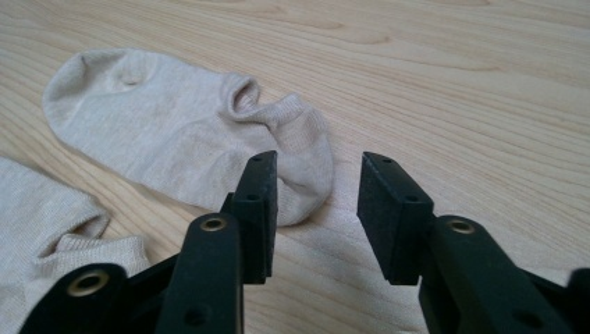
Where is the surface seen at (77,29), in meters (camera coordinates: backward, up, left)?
(-0.231, 0.106, 0.167)

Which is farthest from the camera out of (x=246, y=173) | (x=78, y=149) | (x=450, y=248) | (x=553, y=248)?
(x=78, y=149)

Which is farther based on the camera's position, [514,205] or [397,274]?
[514,205]

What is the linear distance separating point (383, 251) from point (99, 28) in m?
0.260

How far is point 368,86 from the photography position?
0.565 feet

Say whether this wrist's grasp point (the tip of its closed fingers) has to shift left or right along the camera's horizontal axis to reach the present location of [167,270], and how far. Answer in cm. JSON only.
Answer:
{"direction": "left", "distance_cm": 3.7}

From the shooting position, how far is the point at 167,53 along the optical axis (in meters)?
0.206

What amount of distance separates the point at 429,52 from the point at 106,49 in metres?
0.210

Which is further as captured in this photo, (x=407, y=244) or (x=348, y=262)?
(x=348, y=262)

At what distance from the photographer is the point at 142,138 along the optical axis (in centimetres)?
16.8

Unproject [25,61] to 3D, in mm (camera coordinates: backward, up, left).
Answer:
(-215, 76, 192)

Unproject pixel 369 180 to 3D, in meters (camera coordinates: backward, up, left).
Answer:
(-0.093, -0.004, -0.023)

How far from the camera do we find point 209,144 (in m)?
0.159

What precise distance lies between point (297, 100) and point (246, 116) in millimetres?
28

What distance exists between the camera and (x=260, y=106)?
0.528 feet

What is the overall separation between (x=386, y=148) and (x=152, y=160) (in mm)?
120

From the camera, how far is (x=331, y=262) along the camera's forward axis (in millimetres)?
124

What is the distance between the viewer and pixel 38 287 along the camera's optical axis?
12.7 cm

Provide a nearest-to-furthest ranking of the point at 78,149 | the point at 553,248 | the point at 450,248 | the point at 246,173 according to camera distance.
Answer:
1. the point at 450,248
2. the point at 246,173
3. the point at 553,248
4. the point at 78,149

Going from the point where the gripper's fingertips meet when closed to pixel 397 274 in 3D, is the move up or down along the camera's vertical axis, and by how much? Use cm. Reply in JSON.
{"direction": "down", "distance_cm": 2.0}

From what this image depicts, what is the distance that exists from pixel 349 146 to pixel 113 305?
0.121 m

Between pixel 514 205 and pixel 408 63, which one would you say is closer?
pixel 514 205

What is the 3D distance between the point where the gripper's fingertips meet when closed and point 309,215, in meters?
0.025

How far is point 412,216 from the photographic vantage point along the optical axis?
73 mm

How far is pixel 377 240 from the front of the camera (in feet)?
0.286

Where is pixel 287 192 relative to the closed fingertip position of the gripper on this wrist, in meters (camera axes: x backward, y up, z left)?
(-0.013, -0.002, 0.012)
